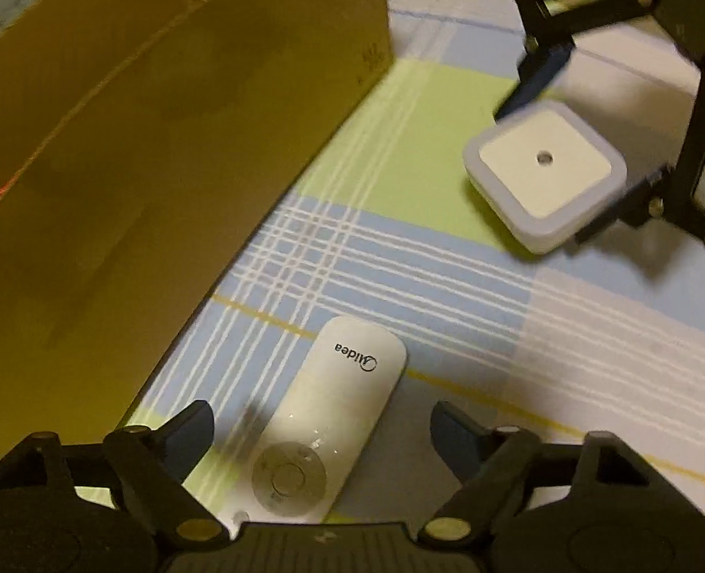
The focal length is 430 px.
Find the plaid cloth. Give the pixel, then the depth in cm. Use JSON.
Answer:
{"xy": [447, 297], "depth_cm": 19.9}

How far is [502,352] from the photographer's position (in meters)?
0.183

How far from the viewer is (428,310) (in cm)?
19.8

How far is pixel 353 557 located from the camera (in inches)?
2.10

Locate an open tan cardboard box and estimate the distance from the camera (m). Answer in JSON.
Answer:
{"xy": [135, 200], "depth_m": 0.141}

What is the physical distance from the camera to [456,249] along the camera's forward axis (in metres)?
0.210

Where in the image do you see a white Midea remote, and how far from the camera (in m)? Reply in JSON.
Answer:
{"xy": [335, 406], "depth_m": 0.169}

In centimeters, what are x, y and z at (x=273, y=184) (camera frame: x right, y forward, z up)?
(-4.1, 21.9, 5.4)

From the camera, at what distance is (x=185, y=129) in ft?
0.481

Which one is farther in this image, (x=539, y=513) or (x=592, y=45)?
(x=592, y=45)

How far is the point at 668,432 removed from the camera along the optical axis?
0.495ft

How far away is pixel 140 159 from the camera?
0.135m

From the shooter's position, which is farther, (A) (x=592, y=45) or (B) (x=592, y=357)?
(A) (x=592, y=45)

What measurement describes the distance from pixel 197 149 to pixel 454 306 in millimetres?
134

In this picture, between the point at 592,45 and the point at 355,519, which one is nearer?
the point at 355,519

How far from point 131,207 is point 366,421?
0.407 feet

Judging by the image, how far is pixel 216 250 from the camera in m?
0.202

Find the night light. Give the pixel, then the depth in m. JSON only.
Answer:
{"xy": [544, 177], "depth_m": 0.168}

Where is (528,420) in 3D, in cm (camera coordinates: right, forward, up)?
(7.7, 16.7, -5.7)

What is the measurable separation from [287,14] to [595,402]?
0.725 ft

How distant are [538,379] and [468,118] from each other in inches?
6.58
